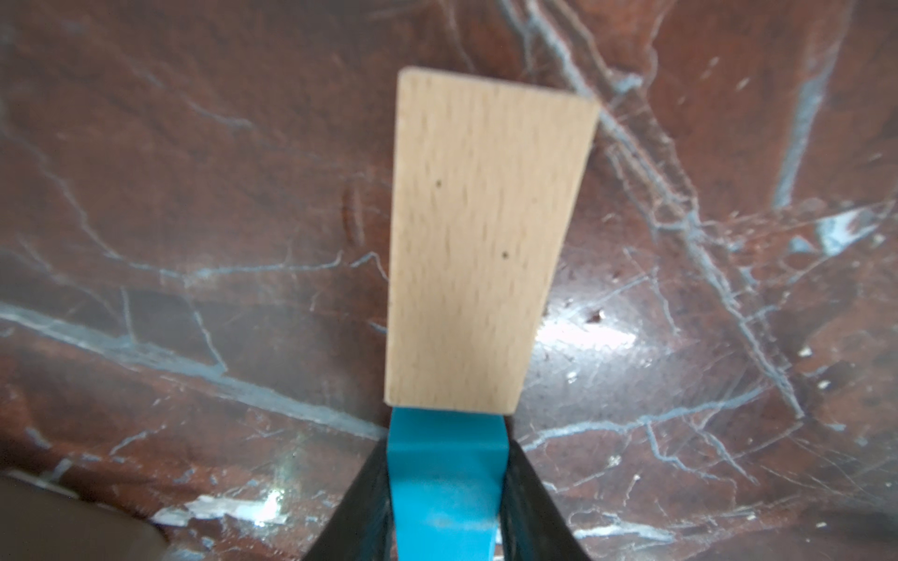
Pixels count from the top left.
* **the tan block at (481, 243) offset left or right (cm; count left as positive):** -0.5
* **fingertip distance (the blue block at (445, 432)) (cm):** 2.2
